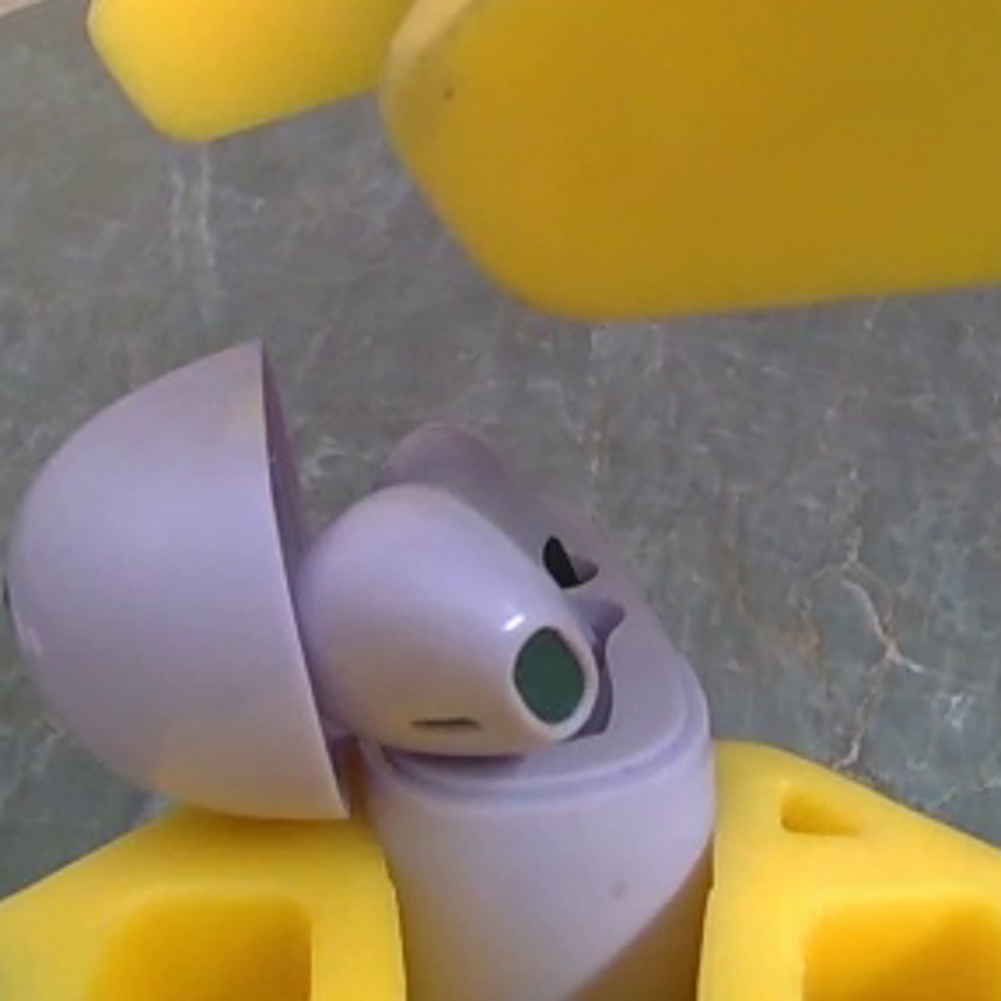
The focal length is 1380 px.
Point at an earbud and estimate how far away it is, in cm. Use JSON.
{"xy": [446, 645], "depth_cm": 6.6}
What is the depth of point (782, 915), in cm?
6.8
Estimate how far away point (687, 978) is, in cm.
7.4
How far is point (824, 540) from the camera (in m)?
0.440
